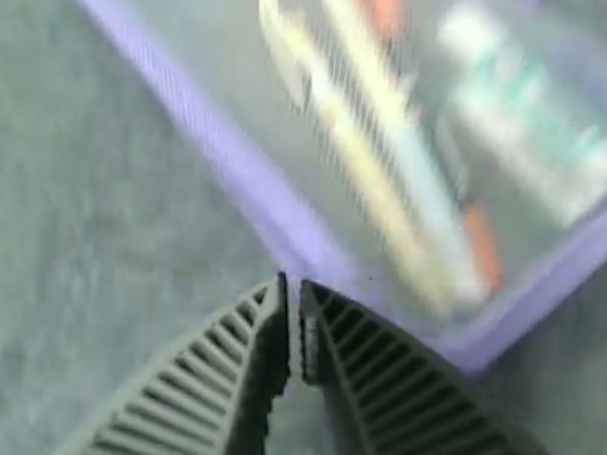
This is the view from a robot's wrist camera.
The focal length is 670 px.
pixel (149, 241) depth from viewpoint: 21.3 centimetres
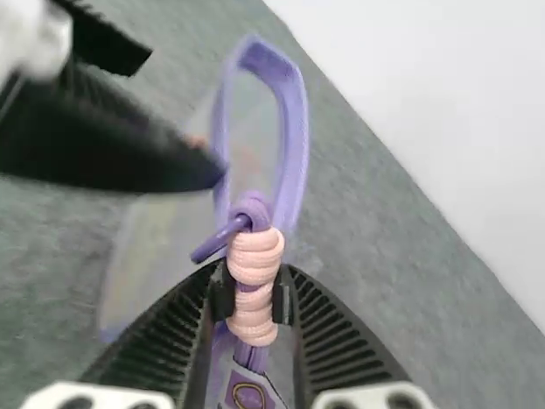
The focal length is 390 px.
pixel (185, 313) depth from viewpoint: 10.3 centimetres
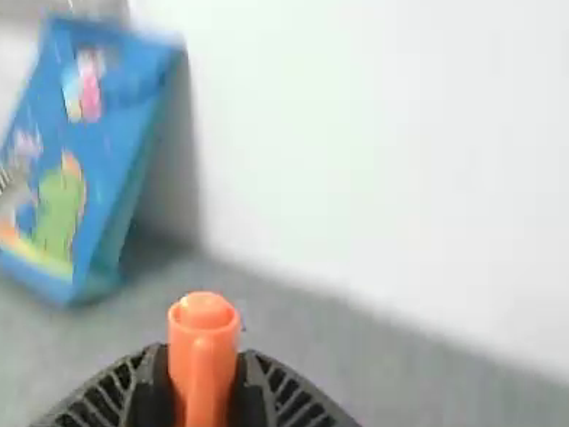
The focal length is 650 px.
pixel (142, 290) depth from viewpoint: 63.2 centimetres
